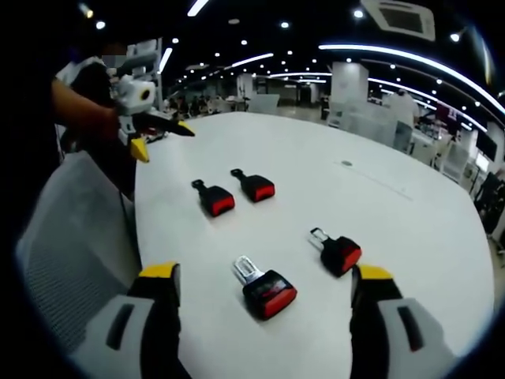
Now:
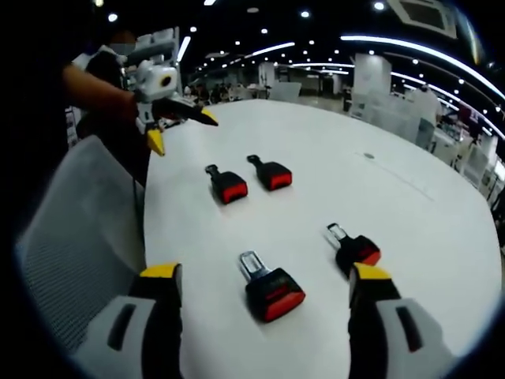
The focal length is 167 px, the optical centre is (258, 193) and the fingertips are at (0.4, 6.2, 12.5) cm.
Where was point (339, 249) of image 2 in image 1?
[323, 250]
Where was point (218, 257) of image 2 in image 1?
[213, 265]
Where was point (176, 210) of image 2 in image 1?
[167, 223]
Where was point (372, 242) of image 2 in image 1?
[352, 242]
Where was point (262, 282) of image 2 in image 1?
[257, 283]
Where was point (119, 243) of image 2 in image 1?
[108, 257]
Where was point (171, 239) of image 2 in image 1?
[166, 250]
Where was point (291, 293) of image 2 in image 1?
[284, 290]
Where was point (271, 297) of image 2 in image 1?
[266, 295]
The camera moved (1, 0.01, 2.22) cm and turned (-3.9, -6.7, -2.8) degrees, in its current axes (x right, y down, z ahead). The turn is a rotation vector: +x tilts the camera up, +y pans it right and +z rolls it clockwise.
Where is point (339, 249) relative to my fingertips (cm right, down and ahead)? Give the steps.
Match in image 1: (323, 250)
Lens distortion: too large to triangulate
Estimated depth ~ 18.5 cm
Right of the camera ~ 10.3 cm
Down from the camera ~ 7.1 cm
Offset = (right, down, depth) - fingertips = (10.3, 7.1, 18.5) - (0.4, 6.2, 12.5) = (9.9, 0.9, 6.0) cm
Between the fingers? no
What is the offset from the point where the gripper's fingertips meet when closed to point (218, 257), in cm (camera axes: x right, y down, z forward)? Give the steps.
Match in image 1: (213, 265)
Lens distortion: too large to triangulate
Estimated depth ~ 20.3 cm
Right of the camera ~ -5.2 cm
Down from the camera ~ 8.5 cm
Offset = (right, down, depth) - fingertips = (-5.2, 8.5, 20.3) - (0.4, 6.2, 12.5) = (-5.6, 2.3, 7.8) cm
Between the fingers? no
